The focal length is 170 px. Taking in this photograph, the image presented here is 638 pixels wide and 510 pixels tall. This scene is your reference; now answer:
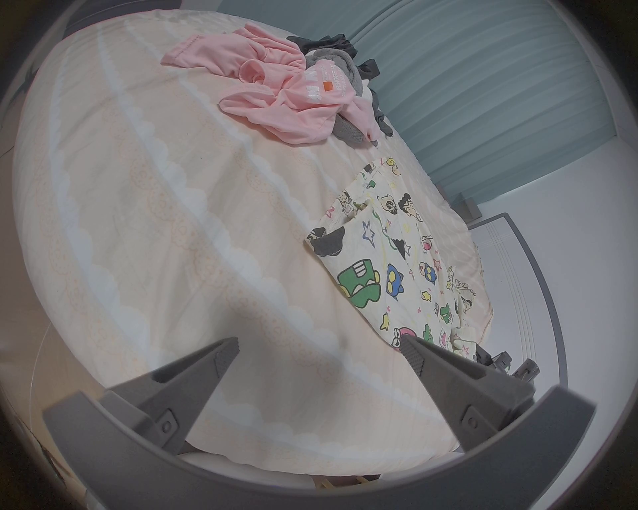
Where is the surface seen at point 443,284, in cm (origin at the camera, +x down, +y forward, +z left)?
(7.0, 34.3, -29.6)

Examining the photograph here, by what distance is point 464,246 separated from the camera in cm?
61.3

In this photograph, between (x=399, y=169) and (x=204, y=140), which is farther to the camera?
(x=399, y=169)

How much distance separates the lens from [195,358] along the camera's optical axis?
59 mm

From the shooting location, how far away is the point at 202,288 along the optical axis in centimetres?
8.9

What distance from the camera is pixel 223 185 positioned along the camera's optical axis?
11.6 cm

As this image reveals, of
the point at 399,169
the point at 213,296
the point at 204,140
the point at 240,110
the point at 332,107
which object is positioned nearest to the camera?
the point at 213,296

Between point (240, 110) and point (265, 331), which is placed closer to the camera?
point (265, 331)

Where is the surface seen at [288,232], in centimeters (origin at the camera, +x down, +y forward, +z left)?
(-1.9, 14.3, 2.4)

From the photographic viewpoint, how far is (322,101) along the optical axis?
180 mm

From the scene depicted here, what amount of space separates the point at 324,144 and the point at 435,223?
21.06 inches

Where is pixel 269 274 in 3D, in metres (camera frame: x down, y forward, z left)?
(0.014, 0.120, 0.034)

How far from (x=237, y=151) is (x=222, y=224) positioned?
77 millimetres

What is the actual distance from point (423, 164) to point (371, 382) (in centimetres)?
165.2

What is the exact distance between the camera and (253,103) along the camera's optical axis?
0.458 feet

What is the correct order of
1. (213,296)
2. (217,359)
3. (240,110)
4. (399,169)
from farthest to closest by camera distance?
(399,169), (240,110), (213,296), (217,359)

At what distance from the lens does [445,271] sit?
36.4 centimetres

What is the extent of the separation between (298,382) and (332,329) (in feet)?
0.165

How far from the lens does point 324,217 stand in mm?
170

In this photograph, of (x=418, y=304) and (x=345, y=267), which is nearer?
(x=345, y=267)

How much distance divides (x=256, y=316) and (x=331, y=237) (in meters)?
0.081

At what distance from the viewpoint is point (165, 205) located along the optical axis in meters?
0.085

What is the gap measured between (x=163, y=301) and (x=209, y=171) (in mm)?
98
